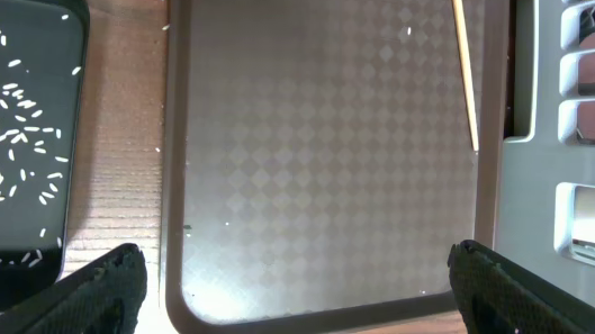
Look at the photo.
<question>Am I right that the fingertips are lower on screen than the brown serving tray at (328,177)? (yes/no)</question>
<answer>Yes.</answer>
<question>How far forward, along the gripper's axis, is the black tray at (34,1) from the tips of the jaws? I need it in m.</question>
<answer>0.166 m.</answer>
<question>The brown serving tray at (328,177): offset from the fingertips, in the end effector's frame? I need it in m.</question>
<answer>Right 0.028 m, down 0.092 m, forward 0.181 m.</answer>
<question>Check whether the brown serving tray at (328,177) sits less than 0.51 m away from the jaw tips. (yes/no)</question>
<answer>Yes.</answer>
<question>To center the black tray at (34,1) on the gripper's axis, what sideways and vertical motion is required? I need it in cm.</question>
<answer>Left 16.2 cm, up 4.6 cm.</answer>
